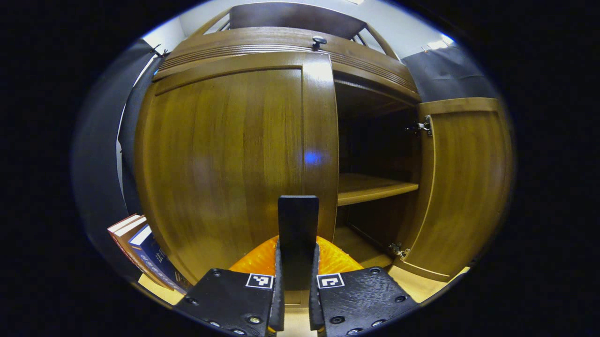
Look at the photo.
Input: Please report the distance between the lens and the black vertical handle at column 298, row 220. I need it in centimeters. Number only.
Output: 11.1
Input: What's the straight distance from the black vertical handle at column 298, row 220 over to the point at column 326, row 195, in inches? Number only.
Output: 2.1
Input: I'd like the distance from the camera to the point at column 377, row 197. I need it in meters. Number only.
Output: 0.227
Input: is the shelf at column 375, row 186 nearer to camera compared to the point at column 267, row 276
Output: Nope
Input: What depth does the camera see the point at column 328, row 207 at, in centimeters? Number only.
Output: 15.6
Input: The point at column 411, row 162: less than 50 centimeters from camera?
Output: Yep
